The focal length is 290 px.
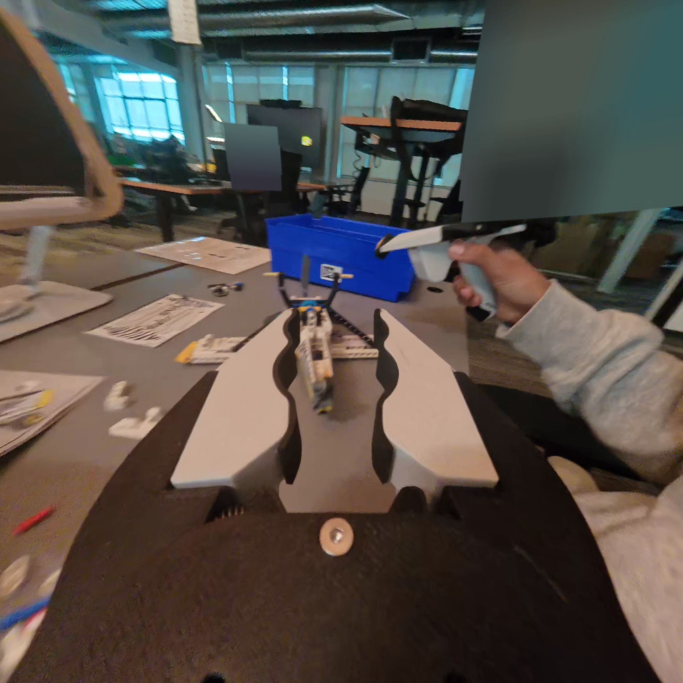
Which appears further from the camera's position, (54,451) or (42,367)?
(42,367)

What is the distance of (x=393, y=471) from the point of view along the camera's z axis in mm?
73

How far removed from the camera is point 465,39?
14.610ft

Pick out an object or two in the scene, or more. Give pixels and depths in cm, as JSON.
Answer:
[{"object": "grey table", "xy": [417, 317], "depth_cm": 49.0}]

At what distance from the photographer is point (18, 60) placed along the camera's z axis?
0.325 metres

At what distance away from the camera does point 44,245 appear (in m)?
0.381

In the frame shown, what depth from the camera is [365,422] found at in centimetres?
27.3

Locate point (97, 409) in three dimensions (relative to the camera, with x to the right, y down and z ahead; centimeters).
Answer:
(-21.8, 6.1, 25.6)

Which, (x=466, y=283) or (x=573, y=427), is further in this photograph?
(x=573, y=427)

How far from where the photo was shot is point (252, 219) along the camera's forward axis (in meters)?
2.429

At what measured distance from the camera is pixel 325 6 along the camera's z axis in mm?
3928

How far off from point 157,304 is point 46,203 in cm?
16.4

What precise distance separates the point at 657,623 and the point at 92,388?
0.421 meters

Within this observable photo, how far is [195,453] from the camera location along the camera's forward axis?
0.068m

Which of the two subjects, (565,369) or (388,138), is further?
(388,138)

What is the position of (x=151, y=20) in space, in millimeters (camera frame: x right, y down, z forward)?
(-3102, -5232, 4675)

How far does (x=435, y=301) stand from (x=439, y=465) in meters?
0.539

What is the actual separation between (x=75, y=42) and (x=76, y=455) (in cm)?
786.4
